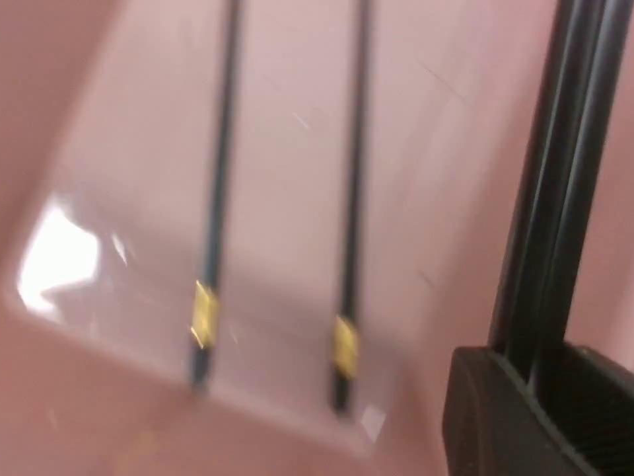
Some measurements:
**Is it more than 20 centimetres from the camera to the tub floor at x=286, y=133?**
yes

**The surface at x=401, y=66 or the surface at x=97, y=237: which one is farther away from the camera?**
the surface at x=401, y=66

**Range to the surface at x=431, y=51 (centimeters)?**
27.5 centimetres

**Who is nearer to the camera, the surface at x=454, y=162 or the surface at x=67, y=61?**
the surface at x=67, y=61

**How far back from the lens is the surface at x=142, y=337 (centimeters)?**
23.7 centimetres

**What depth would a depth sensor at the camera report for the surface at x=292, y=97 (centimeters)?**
25.5 centimetres

